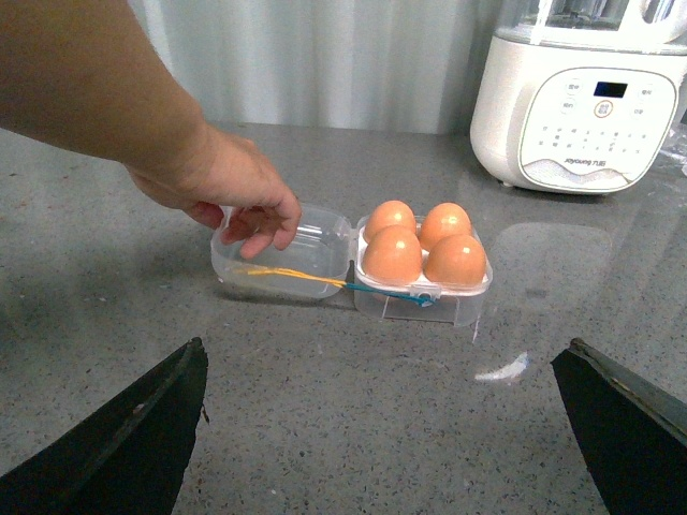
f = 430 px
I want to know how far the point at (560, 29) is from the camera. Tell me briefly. Looks like 18.1 inches.
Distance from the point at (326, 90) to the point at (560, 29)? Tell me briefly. About 14.7 inches.
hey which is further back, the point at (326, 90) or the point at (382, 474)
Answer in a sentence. The more distant is the point at (326, 90).
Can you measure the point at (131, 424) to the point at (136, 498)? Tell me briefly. approx 0.5 inches
